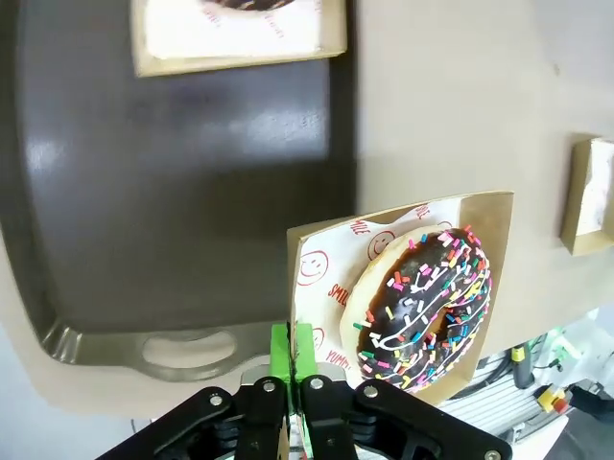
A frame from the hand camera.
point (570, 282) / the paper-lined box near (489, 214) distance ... 37.0 centimetres
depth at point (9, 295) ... 24.5 centimetres
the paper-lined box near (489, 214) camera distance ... 18.2 centimetres
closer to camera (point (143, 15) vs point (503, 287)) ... point (143, 15)
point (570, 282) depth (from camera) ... 40.1 centimetres
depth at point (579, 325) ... 62.9 centimetres
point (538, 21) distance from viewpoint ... 26.4 centimetres
